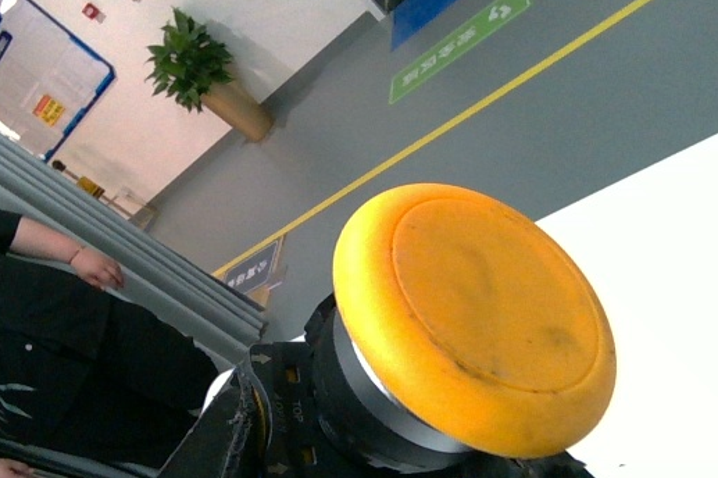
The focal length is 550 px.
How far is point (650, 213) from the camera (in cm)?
43.7
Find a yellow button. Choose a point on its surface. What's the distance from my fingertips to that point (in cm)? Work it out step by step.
Where the fingertips would meet: at (343, 382), depth ≈ 10.0 cm
Yellow button: at (479, 324), depth ≈ 6.7 cm
Ahead = object depth − fingertip depth = 6.7 − 10.0 = -3.3 cm
Right of the fingertips ≈ 1.4 cm
Down from the fingertips ≈ -1.4 cm
Distance = √(ahead² + right² + down²) = √((-3.3)² + 1.4² + (-1.4)²) = 3.8 cm
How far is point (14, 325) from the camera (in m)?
1.09
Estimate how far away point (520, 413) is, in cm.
6.3
